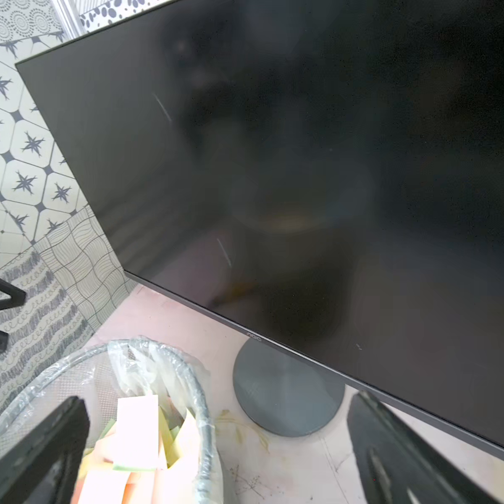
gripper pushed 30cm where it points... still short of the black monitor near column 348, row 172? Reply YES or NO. NO
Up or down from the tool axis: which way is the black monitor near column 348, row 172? It's up.
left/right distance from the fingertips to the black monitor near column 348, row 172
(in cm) About 8.9cm right, I think.
